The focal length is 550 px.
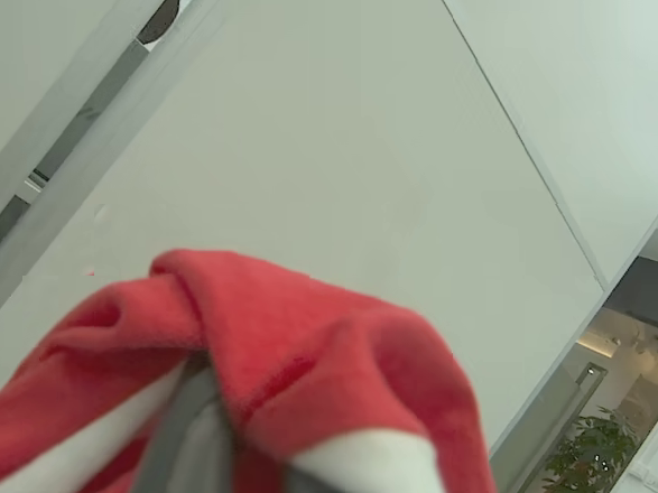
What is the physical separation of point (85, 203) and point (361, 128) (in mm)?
356

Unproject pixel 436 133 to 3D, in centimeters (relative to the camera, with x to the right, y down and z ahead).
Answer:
(14.7, -15.6, 79.5)

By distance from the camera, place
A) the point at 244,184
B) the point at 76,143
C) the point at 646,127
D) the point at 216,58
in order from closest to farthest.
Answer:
the point at 76,143, the point at 216,58, the point at 244,184, the point at 646,127

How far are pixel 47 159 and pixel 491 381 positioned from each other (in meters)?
0.903

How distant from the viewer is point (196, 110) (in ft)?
1.878

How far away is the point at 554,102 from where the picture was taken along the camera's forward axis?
931mm

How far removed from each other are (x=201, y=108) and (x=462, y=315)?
1.973 feet

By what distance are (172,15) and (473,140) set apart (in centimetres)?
48.9

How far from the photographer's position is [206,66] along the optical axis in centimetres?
56.3

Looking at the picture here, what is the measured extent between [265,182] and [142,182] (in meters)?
0.152

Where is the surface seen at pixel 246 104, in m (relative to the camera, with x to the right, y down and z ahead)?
(-0.091, -0.158, 0.604)

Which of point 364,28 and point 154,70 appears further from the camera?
point 364,28

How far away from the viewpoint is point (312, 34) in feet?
2.043

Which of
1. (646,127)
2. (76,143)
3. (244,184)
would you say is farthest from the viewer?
(646,127)

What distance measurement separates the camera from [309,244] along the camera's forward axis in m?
0.726

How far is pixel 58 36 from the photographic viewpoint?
468mm

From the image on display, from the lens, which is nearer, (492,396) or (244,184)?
(244,184)

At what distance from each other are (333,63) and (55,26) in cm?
31.5

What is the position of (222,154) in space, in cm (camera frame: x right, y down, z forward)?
(-11.9, -10.4, 60.8)

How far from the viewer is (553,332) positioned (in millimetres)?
1181

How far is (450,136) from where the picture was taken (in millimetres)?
813

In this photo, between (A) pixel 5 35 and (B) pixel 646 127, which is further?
(B) pixel 646 127

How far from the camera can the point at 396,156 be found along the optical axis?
2.510 feet
